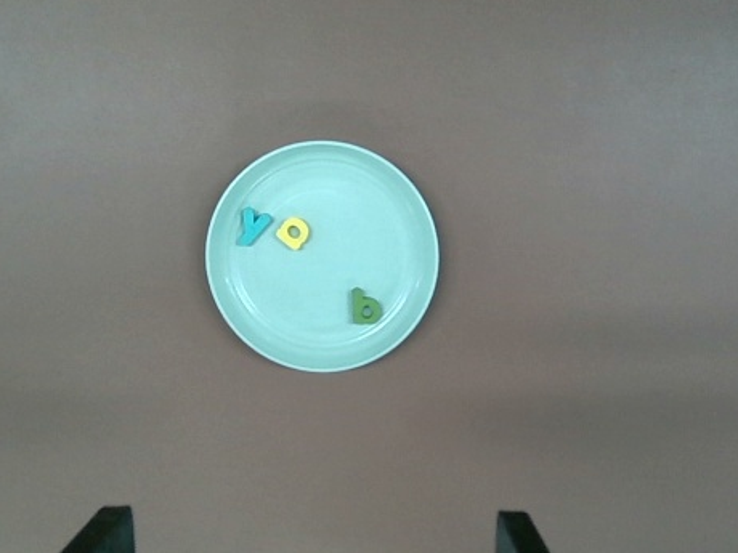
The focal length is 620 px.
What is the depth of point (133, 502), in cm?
59.7
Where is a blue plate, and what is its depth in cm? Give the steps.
Pixel: (320, 247)
Endpoints: (240, 338), (404, 174)
Size in the image = √((404 - 240)² + (338 - 174)²) = 232 px
Actual size ≈ 19.9 cm
Distance from the camera = focal length × actual size / size in the image = 620 × 19.9 / 232 = 53.2 cm
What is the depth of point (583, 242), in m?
0.553
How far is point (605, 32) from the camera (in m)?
0.520
